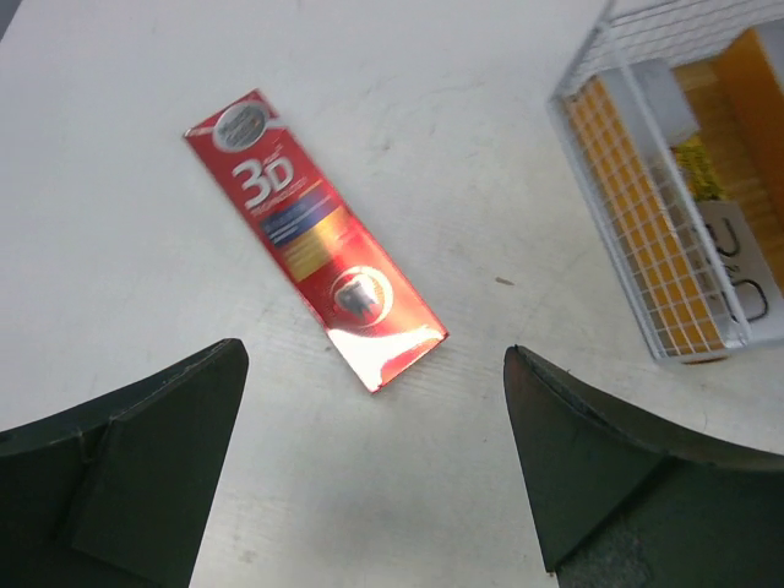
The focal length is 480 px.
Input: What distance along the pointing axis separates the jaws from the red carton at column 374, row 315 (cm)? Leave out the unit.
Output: 8
